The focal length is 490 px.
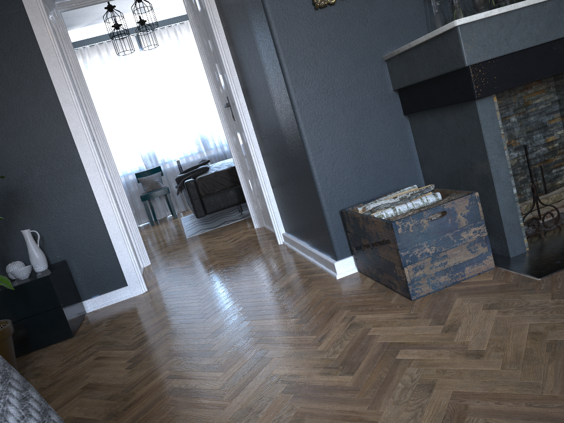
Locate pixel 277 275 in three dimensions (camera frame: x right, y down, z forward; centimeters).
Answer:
(-2, 32, 279)

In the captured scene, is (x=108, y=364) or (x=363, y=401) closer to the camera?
(x=363, y=401)

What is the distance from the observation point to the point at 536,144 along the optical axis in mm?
2580

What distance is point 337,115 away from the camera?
2356 mm

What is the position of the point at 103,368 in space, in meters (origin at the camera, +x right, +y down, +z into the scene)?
(-0.79, 0.66, 2.17)

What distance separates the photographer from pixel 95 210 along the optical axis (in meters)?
3.22

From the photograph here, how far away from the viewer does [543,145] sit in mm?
2592

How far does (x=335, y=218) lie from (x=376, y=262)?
369 mm

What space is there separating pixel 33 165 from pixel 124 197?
1.07 m

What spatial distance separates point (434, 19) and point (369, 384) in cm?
177

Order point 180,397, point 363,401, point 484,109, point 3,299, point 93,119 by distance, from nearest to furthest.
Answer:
point 363,401, point 180,397, point 484,109, point 3,299, point 93,119

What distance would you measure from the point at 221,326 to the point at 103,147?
2.41 meters

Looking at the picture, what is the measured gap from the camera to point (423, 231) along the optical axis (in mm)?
1871

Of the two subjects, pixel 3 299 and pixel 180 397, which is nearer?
pixel 180 397

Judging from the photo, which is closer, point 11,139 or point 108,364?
point 108,364

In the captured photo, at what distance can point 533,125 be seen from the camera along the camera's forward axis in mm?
2565

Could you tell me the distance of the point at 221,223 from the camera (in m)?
5.36

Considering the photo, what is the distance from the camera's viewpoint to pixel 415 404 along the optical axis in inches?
50.0

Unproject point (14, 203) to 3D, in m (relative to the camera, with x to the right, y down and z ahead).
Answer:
(-1.70, -0.10, 3.10)

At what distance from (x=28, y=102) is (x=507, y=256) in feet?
9.41

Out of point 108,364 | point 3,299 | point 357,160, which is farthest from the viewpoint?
point 3,299

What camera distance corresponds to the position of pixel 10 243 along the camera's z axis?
3124 mm

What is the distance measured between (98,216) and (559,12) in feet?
9.06
